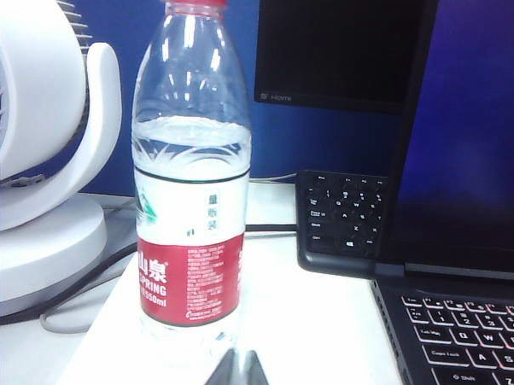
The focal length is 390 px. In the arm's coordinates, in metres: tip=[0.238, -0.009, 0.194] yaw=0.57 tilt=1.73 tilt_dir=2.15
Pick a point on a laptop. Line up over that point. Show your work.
Laptop: pixel (458, 284)
Going straight down, the gripper lands: below the picture
Error right in the picture ≈ 0.165 m
Error up in the picture ≈ 0.208 m
Picture right, in the arm's axes = (cos(yaw), sin(yaw)) = (cos(0.57), sin(0.57)) = (0.842, 0.540)
Picture up, in the arm's axes = (-sin(yaw), cos(yaw)) = (-0.540, 0.842)
Move = error right × picture right + error up × picture up = 0.165 × (0.842, 0.540) + 0.208 × (-0.540, 0.842) = (0.027, 0.264) m
Goal = tip + move = (0.238, -0.009) + (0.027, 0.264) = (0.265, 0.255) m
Distance to move = √(0.027² + 0.264²) = 0.265 m
Lined up before the move (within 0.02 m)? 0.265 ≥ 0.02, so no
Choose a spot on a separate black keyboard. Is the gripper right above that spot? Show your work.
Separate black keyboard: pixel (339, 205)
Going straight down, the gripper lands: below the picture
Error right in the picture ≈ 0.076 m
Error up in the picture ≈ 0.308 m
Picture right, in the arm's axes = (cos(yaw), sin(yaw)) = (cos(0.57), sin(0.57)) = (0.842, 0.540)
Picture up, in the arm's axes = (-sin(yaw), cos(yaw)) = (-0.540, 0.842)
Move = error right × picture right + error up × picture up = 0.076 × (0.842, 0.540) + 0.308 × (-0.540, 0.842) = (-0.102, 0.300) m
Goal = tip + move = (0.238, -0.009) + (-0.102, 0.300) = (0.136, 0.291) m
Distance to move = √((-0.102)² + 0.300²) = 0.317 m
Lined up (within 0.02 m)? 0.317 ≥ 0.02, so no
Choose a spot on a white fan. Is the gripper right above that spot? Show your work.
White fan: pixel (53, 236)
Going straight down, the gripper lands: below the picture
Error right in the picture ≈ -0.201 m
Error up in the picture ≈ 0.259 m
Picture right, in the arm's axes = (cos(yaw), sin(yaw)) = (cos(0.57), sin(0.57)) = (0.842, 0.540)
Picture up, in the arm's axes = (-sin(yaw), cos(yaw)) = (-0.540, 0.842)
Move = error right × picture right + error up × picture up = -0.201 × (0.842, 0.540) + 0.259 × (-0.540, 0.842) = (-0.309, 0.110) m
Goal = tip + move = (0.238, -0.009) + (-0.309, 0.110) = (-0.071, 0.101) m
Distance to move = √((-0.309)² + 0.110²) = 0.328 m
Lined up (within 0.02 m)? 0.328 ≥ 0.02, so no
